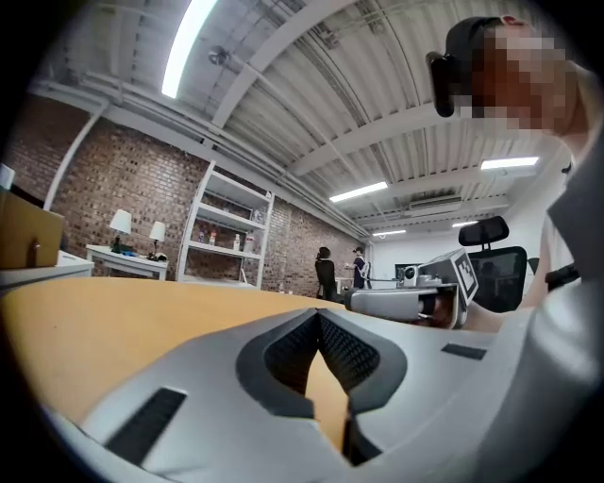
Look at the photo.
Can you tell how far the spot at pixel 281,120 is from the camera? 172.5 centimetres
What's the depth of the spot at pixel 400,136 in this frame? 174.8 centimetres
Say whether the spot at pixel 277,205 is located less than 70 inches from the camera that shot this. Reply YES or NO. NO
